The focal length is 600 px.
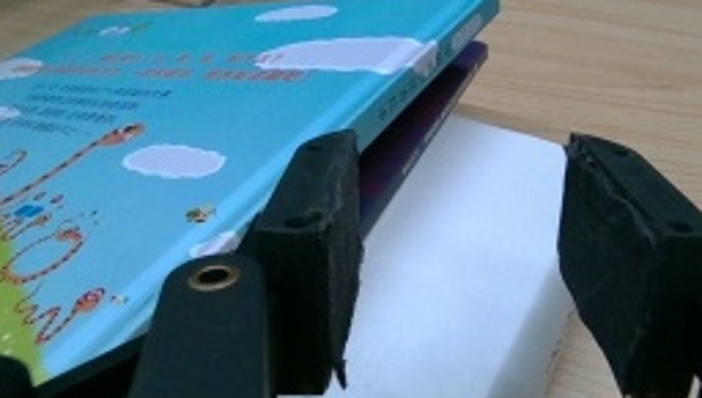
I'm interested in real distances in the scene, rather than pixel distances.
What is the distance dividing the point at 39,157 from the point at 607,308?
0.174 metres

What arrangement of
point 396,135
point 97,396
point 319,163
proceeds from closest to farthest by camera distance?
1. point 97,396
2. point 319,163
3. point 396,135

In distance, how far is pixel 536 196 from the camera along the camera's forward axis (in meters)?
0.174

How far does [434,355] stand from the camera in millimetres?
141

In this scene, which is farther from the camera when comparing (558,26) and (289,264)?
(558,26)

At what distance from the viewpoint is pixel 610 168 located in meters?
0.088

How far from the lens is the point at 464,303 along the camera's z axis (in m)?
0.150

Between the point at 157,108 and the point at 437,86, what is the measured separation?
95mm

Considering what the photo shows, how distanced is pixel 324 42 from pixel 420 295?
9.5cm

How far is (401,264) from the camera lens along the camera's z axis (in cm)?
16.2

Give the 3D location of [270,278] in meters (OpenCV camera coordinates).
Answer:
(-0.010, 0.010, 0.077)

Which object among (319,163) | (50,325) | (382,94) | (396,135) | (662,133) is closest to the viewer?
(319,163)

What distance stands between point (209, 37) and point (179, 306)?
20.0cm

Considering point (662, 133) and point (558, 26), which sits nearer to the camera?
point (662, 133)

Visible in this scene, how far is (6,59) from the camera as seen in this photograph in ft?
1.075

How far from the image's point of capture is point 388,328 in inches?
5.82

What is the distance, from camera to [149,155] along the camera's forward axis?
16.9 centimetres

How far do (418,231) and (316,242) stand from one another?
97mm

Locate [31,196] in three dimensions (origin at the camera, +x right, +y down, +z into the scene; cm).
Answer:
(-8.6, -0.1, 17.1)

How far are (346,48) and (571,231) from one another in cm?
11.4

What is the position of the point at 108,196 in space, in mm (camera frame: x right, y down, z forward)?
(-60, -1, 156)

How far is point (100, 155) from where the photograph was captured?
0.589 ft

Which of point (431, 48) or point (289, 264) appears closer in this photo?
point (289, 264)
